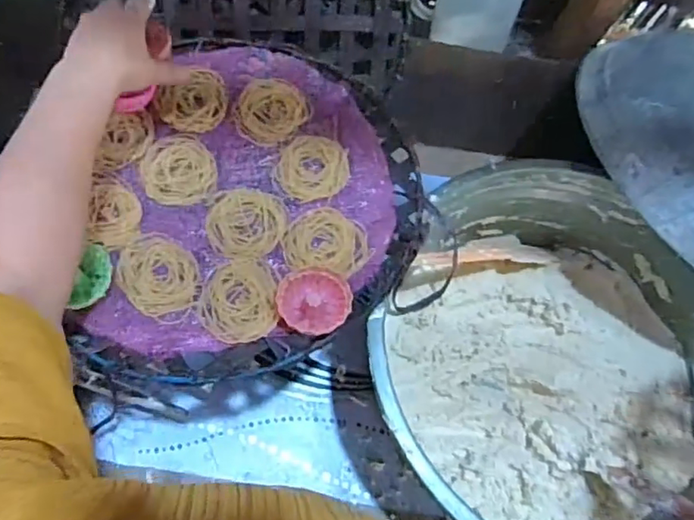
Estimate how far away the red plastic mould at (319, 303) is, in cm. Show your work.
Edge pixels: (275, 302), (353, 302)
Physical span ≈ 6.6 cm
Apparent span = 353 − 275 = 78 px
Focal length ≈ 560 px
Distance from the camera = focal length × physical span ÷ apparent span = 560 × 6.6 ÷ 78 = 47.4 cm
